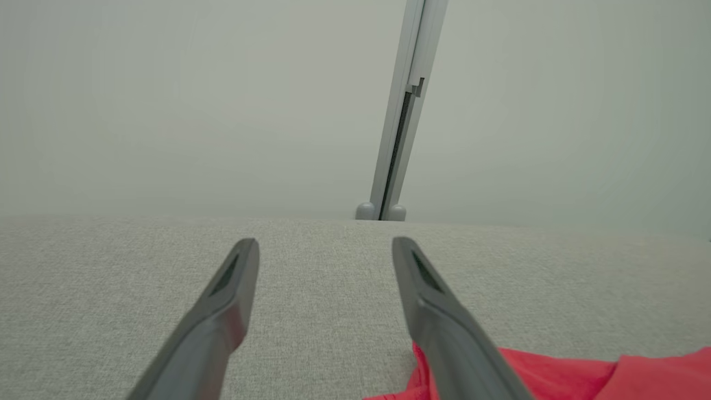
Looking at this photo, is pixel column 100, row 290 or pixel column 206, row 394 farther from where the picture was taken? It's pixel column 100, row 290.
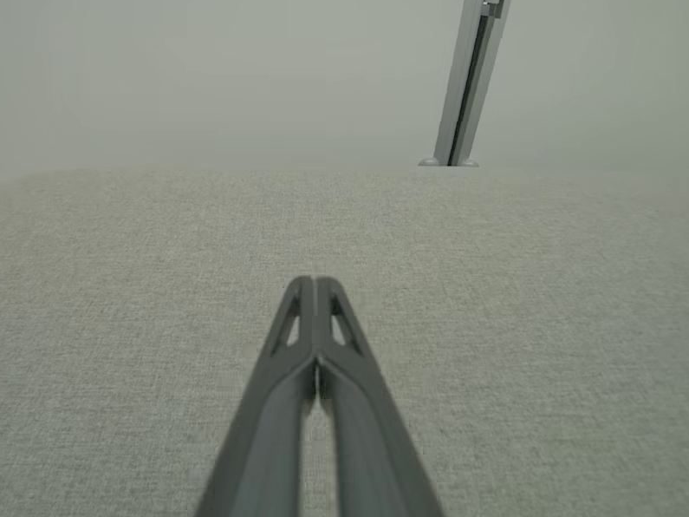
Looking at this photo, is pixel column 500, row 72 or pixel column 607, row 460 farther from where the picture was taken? It's pixel column 500, row 72.
